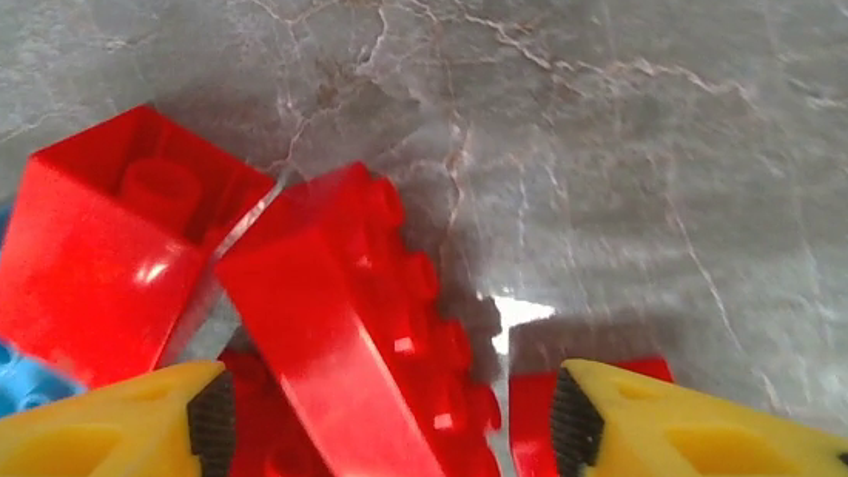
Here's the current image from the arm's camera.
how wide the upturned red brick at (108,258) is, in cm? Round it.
approx. 3 cm
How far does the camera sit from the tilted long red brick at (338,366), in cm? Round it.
approx. 9 cm
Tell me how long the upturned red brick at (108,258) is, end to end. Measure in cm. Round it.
approx. 5 cm
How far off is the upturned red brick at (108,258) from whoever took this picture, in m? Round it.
approx. 0.10 m
